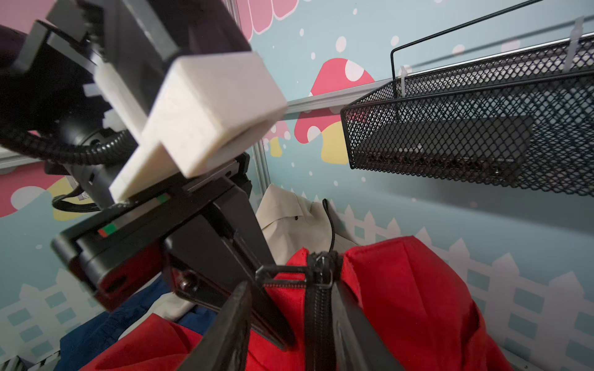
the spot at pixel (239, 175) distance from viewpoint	15.9 cm
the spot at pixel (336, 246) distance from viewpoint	54.5 cm
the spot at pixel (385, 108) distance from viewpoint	23.2 cm
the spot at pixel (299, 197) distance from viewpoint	57.7 cm
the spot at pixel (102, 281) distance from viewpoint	8.2 cm
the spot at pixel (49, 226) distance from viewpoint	49.0 cm
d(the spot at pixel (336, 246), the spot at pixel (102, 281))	51.7 cm
